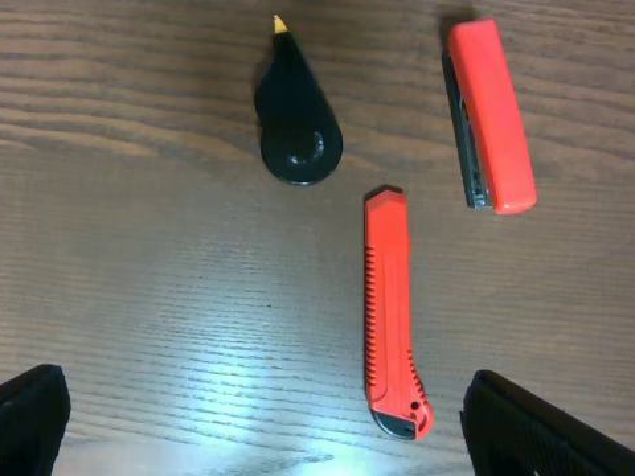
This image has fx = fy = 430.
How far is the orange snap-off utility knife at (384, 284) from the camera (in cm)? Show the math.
Actual span ≈ 14.4 cm
Opposite edges: (374, 197), (404, 437)
Span in pixels = √((404 − 374)² + (437 − 197)²) = 242 px
Distance from the camera = focal length × actual span ÷ span in pixels = 430 × 14.4 ÷ 242 = 25.6 cm
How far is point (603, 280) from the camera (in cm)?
26.1
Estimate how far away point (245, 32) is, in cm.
25.5
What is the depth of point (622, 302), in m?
0.261
